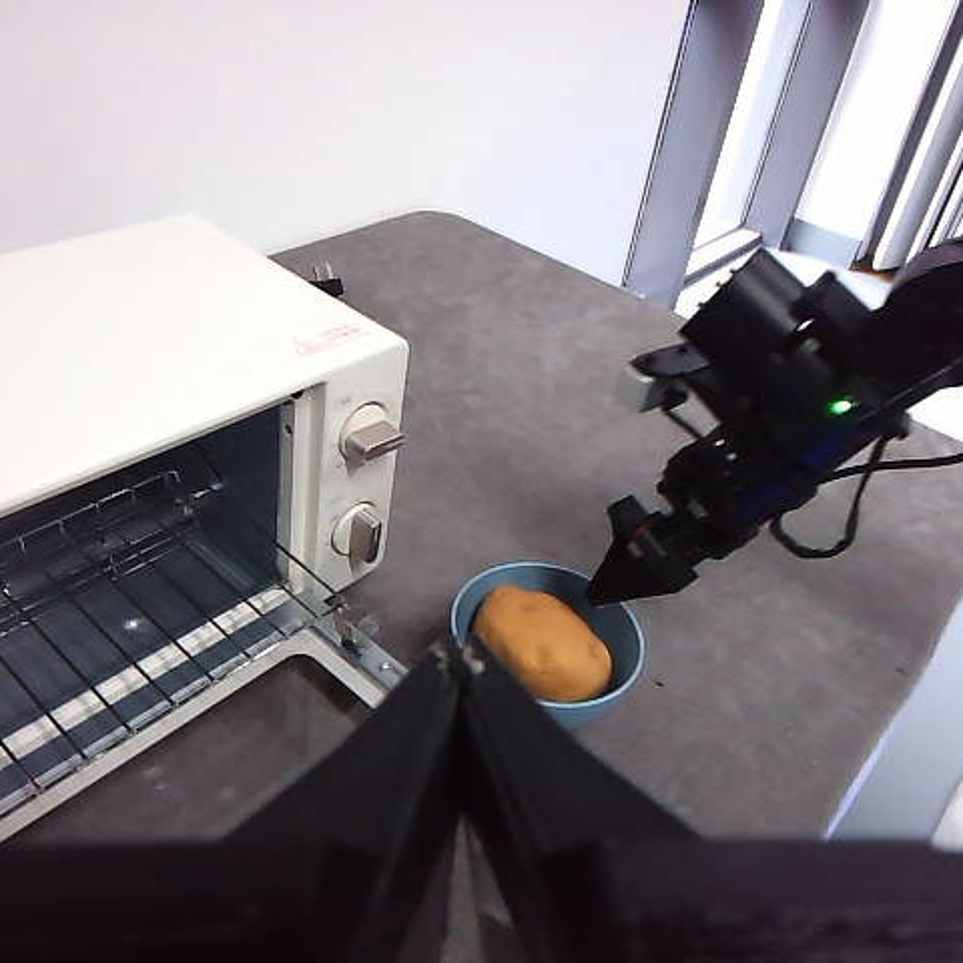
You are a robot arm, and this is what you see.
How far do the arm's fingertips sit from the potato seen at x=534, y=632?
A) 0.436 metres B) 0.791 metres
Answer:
A
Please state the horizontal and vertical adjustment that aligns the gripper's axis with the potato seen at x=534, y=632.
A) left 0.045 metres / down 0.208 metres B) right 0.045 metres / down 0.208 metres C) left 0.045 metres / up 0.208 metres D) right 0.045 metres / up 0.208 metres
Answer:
B
